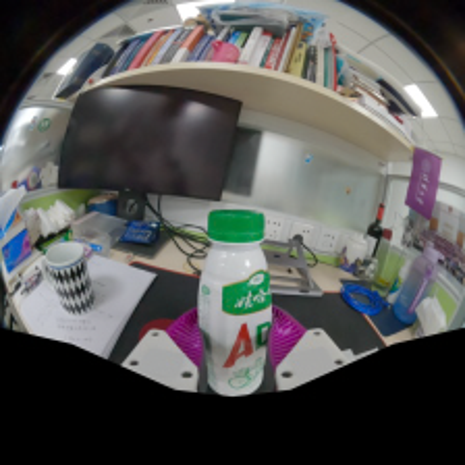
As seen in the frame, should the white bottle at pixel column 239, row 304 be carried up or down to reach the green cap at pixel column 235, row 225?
up

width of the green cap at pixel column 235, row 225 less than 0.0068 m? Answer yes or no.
no

